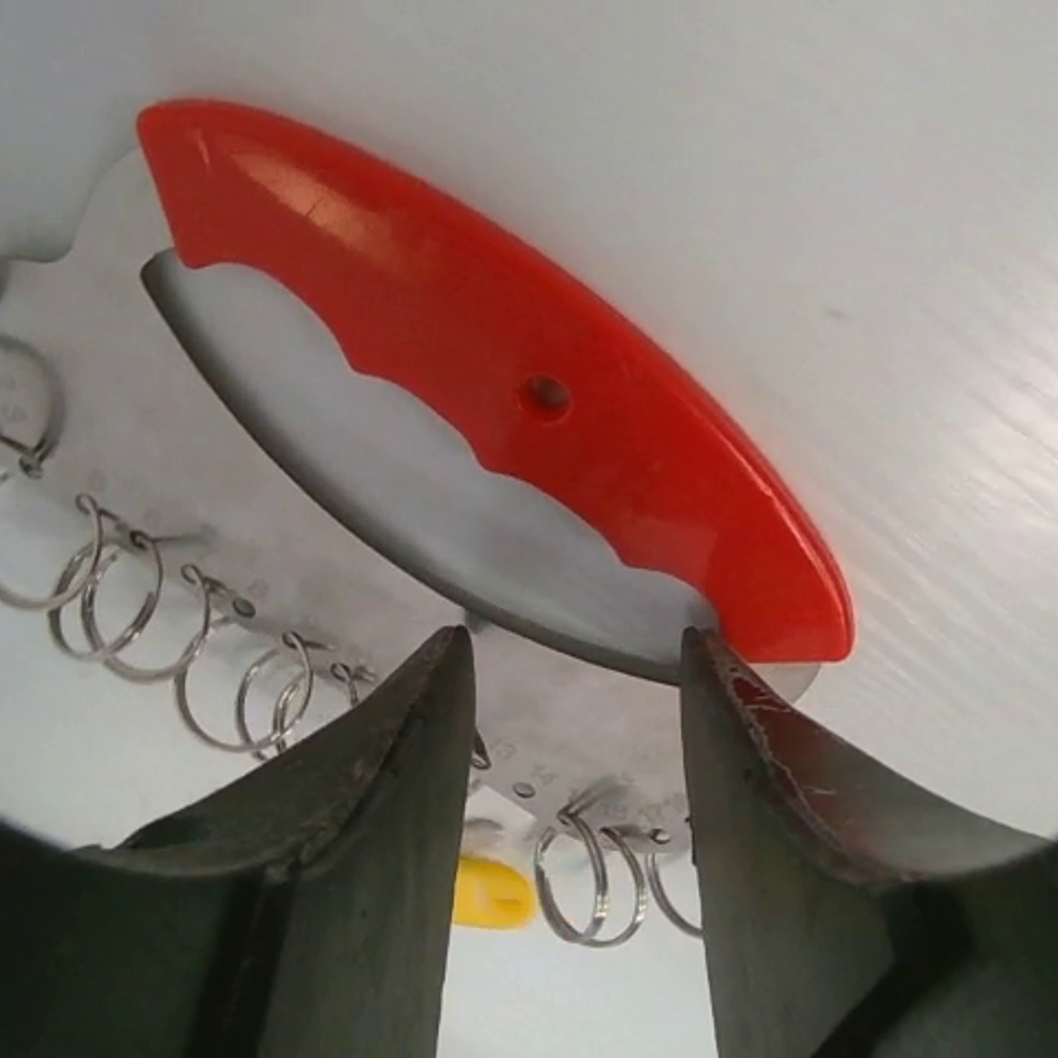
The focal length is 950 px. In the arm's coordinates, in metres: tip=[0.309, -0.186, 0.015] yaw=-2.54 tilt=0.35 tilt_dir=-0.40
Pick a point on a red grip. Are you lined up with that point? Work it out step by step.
Red grip: pixel (459, 318)
Spot straight below the gripper: (579, 629)
Gap right in the image ~ -0.015 m
Gap up in the image ~ 0.053 m
Image right, in the arm's axes = (cos(yaw), sin(yaw)) = (cos(-2.54), sin(-2.54)) = (-0.824, -0.566)
Image up, in the arm's axes = (-sin(yaw), cos(yaw)) = (0.566, -0.824)
Move = gap right * image right + gap up * image up = -0.015 * (-0.824, -0.566) + 0.053 * (0.566, -0.824) = (0.042, -0.035) m
Target = tip + move = (0.309, -0.186) + (0.042, -0.035) = (0.351, -0.221) m
Distance to move = sqrt(0.042**2 + (-0.035)**2) = 0.055 m
Lined up (within 0.02 m)? 0.055 >= 0.02, so no
